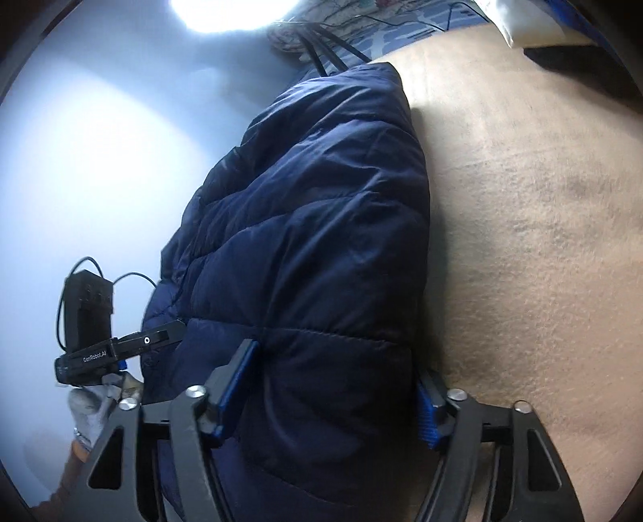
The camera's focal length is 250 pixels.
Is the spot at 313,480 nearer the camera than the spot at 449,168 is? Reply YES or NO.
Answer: YES
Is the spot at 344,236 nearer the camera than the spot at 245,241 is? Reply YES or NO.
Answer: YES
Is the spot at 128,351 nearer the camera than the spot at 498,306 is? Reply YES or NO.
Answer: NO
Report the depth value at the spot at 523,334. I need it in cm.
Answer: 8.4 cm
